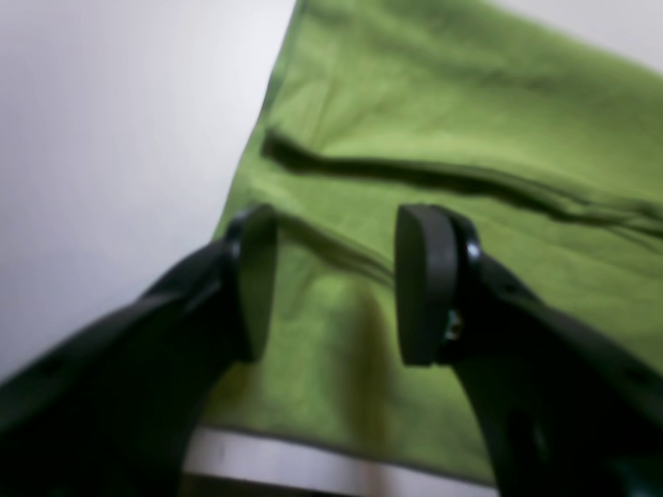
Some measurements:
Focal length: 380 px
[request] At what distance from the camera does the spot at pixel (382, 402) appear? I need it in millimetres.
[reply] It's roughly 166 mm from the lens.
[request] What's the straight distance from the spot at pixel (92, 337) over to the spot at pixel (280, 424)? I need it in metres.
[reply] Somewhere around 0.114 m.
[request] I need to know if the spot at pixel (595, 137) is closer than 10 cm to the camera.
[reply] no
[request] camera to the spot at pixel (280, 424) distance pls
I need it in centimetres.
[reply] The spot at pixel (280, 424) sits about 16.0 cm away.
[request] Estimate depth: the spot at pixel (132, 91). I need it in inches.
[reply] The depth is 6.6 in.
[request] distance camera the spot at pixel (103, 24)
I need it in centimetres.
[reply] It's roughly 16.8 cm from the lens.
